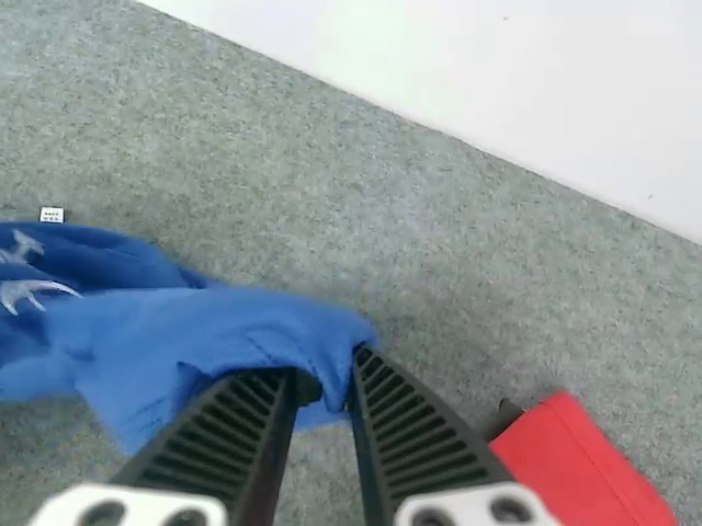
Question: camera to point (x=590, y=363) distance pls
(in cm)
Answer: About 42.7 centimetres from the camera.

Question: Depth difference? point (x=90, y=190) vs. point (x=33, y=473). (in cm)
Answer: The gap is 7.3 centimetres.

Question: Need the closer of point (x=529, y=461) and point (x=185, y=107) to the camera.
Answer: Point (x=529, y=461) is closer.

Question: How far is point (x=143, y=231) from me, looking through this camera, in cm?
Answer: Its depth is about 37.3 centimetres.

